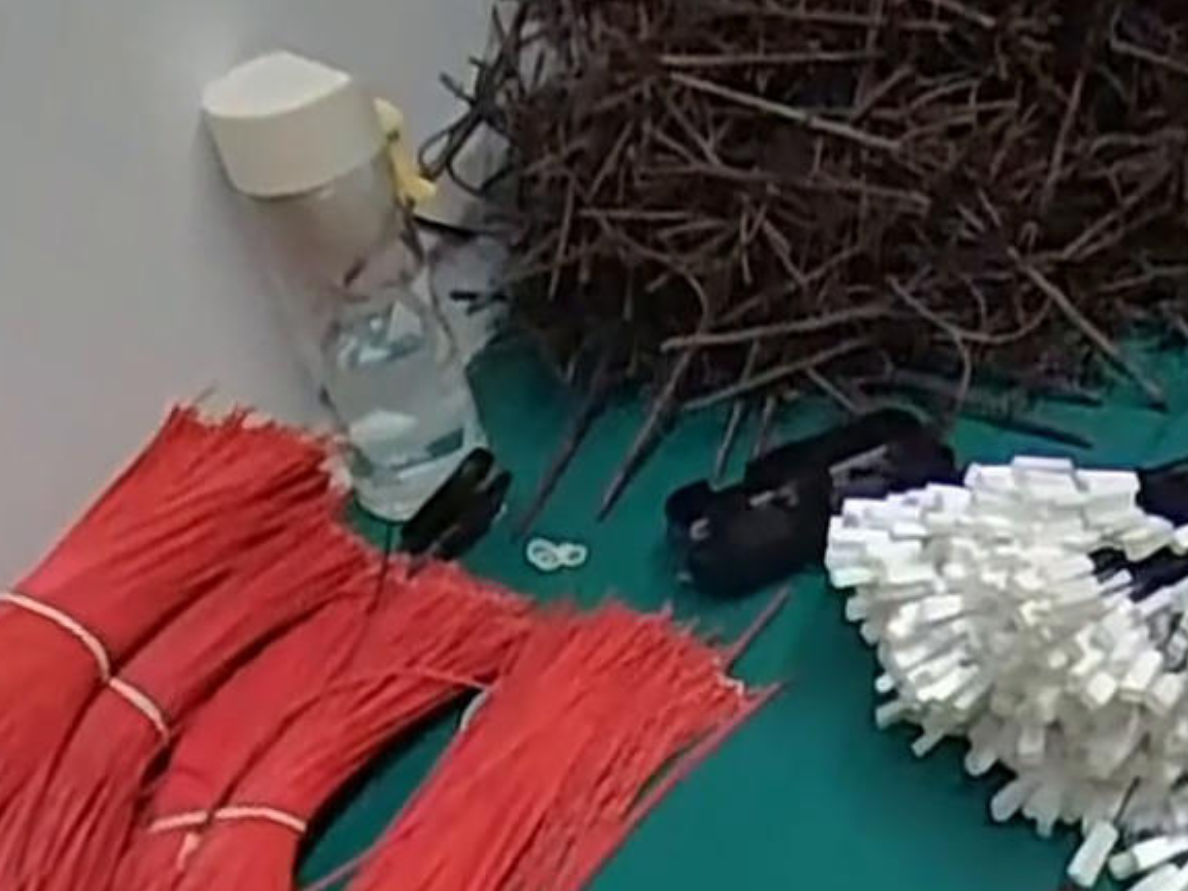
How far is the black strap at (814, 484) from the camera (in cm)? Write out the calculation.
Edge pixels: (670, 561), (948, 443)
True size: about 11.8 cm
Apparent size = sqrt((948 - 670)^2 + (561 - 443)^2) = 302 px
Focal length: about 1640 px
Distance from the camera = focal length * true size / apparent size = 1640 * 11.8 / 302 = 64.1 cm
